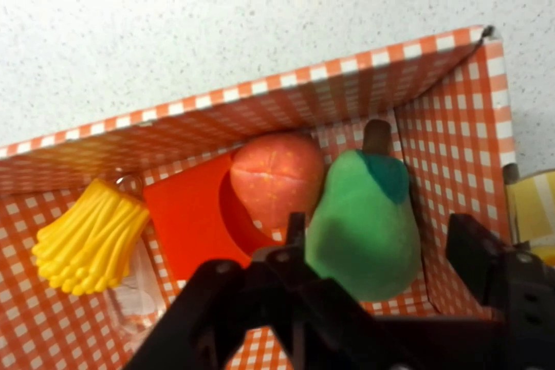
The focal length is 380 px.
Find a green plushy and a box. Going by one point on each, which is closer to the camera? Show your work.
Green plushy: pixel (362, 245), depth ≈ 17.9 cm
Box: pixel (426, 84), depth ≈ 15.9 cm
Depths: 15.9 < 17.9
Closer: box
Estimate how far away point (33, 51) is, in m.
0.24
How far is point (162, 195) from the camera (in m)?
0.22
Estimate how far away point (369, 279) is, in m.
0.18
